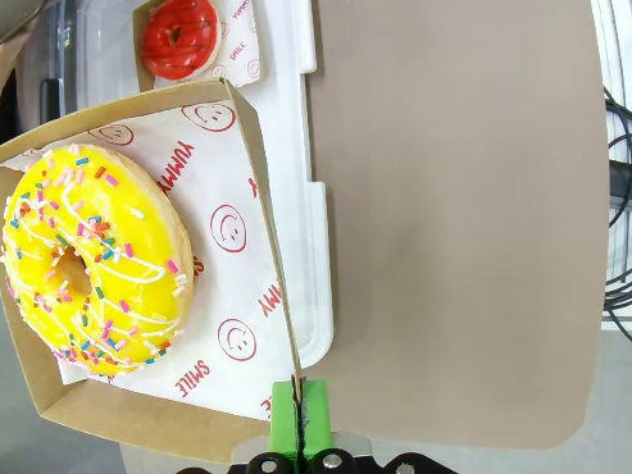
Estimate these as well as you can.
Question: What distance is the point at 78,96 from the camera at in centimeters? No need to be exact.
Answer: Roughly 49 cm.

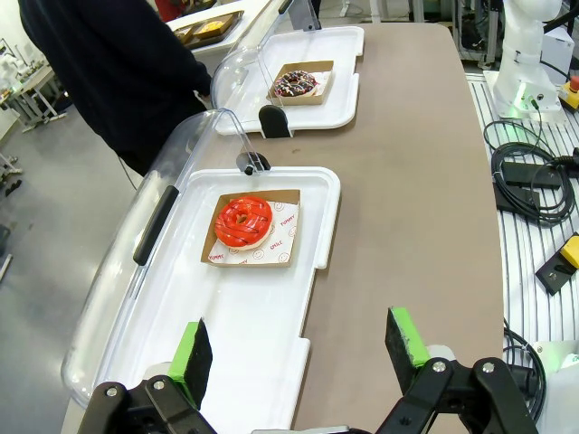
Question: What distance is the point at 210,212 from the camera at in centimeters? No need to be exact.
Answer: Roughly 56 cm.

